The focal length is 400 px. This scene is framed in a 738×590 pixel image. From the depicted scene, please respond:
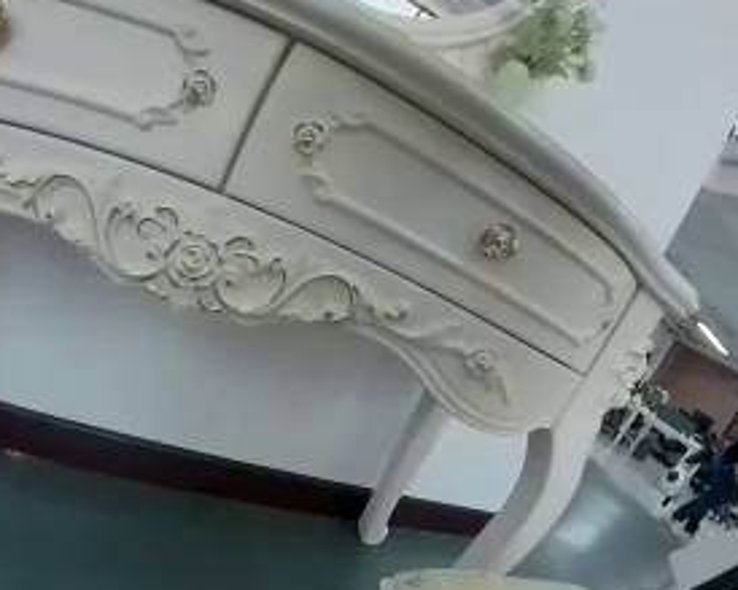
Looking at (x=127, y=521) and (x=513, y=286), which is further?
(x=127, y=521)

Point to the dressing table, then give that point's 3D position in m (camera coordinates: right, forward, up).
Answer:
[200, 122], at (-0.120, 0.298, 0.127)

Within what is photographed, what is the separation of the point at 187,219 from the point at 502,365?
0.29 m

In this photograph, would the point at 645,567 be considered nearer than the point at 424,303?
No

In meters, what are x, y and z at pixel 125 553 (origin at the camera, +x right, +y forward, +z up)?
(-0.457, 0.584, -0.415)

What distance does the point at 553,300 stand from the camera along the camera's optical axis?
360mm

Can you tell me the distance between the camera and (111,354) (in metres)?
0.73

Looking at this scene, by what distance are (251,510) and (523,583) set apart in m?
0.71

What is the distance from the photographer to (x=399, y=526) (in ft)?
3.12

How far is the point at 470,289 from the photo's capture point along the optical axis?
0.35 meters

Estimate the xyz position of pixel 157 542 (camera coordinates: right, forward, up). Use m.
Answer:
(-0.418, 0.635, -0.426)

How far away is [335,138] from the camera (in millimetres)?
318

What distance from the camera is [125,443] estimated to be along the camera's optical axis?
74.4 cm

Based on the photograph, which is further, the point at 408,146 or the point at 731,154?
the point at 731,154

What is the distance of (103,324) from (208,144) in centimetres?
57.1

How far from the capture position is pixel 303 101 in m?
0.31

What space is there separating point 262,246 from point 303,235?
0.03m

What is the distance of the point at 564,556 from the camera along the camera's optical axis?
1204 millimetres
